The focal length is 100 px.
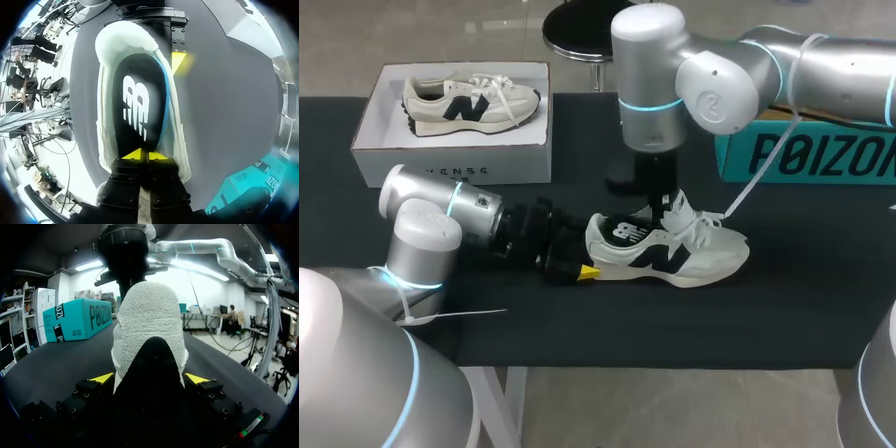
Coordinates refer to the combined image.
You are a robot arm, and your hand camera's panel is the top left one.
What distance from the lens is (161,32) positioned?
0.14 m

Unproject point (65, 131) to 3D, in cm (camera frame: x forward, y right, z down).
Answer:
(74.7, -82.7, 19.2)

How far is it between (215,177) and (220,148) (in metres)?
0.09

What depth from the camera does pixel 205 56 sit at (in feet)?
0.45

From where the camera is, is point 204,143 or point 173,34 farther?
point 204,143

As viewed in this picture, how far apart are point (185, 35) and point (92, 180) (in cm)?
44.4

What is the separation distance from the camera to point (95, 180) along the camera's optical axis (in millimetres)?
220

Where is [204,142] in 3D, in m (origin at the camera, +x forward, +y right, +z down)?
(0.158, 0.109, 0.055)

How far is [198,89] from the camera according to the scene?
148mm

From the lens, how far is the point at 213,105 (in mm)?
147

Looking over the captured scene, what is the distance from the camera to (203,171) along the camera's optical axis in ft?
0.54

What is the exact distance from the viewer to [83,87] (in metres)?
0.18

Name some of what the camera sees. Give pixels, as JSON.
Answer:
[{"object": "black insole", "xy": [139, 104]}]

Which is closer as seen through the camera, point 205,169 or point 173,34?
point 173,34

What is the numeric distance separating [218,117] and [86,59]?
0.30m

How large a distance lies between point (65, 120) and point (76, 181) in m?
1.23

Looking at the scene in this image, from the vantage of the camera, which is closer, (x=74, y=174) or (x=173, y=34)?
(x=173, y=34)

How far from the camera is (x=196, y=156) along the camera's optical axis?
16.3cm
